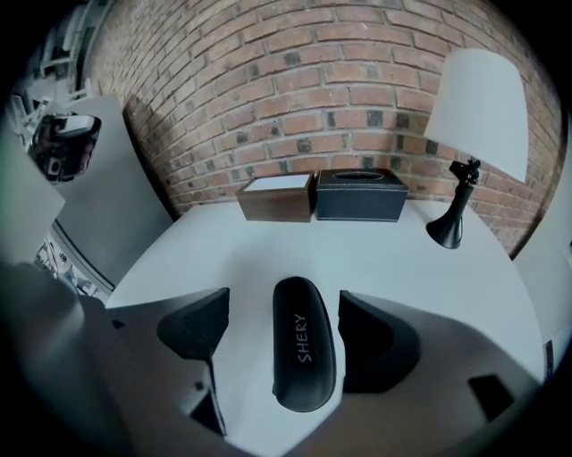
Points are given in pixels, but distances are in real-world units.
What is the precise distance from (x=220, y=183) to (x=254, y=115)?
0.981 feet

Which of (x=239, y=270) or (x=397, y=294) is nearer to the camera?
(x=397, y=294)

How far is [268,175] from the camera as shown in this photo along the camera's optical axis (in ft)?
1.435

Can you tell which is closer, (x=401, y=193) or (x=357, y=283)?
(x=357, y=283)

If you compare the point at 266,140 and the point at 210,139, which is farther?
the point at 210,139

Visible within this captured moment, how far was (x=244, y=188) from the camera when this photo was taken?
1.211 ft

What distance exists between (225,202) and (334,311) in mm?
571

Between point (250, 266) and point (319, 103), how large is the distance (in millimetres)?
429

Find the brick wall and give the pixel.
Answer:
(313, 90)

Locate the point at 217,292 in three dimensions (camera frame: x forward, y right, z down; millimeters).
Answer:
(73, -43, 41)

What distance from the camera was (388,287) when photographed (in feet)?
0.605

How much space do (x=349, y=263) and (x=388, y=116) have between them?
375mm

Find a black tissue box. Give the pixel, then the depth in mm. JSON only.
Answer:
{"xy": [361, 195], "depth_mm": 268}

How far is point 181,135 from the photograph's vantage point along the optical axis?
0.396 metres

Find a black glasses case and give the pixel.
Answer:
(304, 353)

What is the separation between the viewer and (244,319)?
0.195 meters

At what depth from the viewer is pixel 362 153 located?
0.317 metres

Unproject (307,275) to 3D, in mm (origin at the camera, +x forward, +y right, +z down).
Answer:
(240, 40, 93)

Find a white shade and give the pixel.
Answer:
(464, 117)

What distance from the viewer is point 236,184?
49.4 cm

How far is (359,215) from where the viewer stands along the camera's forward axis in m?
0.302

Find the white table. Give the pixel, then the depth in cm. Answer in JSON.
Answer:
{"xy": [376, 250], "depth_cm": 24.4}

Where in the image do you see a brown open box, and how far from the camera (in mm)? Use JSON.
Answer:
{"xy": [275, 198], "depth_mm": 329}
